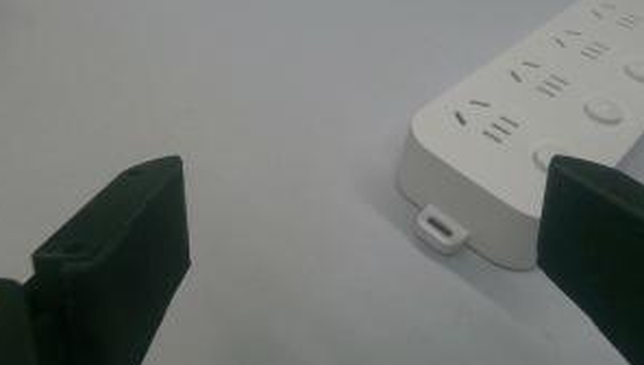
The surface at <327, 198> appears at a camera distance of 19 cm.
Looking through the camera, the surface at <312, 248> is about 18 cm away.
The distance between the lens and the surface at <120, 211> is 7 cm.
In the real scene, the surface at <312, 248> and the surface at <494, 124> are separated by 8 cm, point to point.
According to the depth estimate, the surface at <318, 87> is 24 cm from the camera.
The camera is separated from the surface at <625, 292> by 8 cm.
